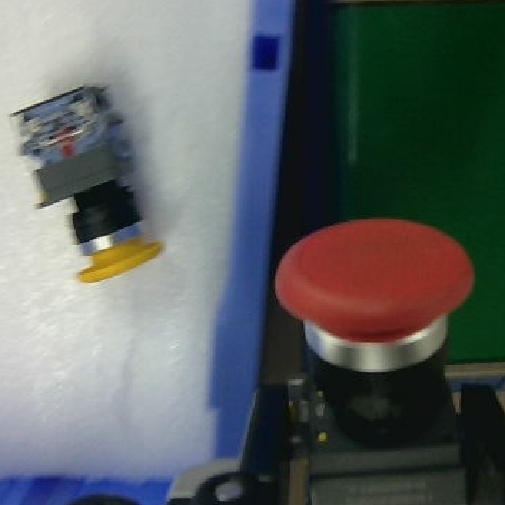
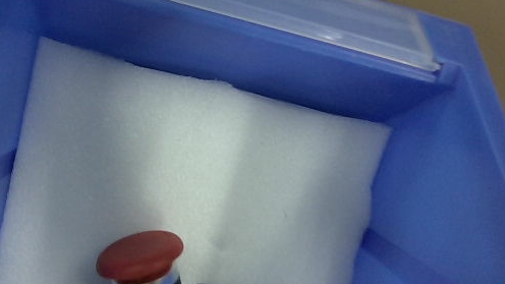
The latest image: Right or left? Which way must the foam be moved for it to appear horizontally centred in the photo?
Right.
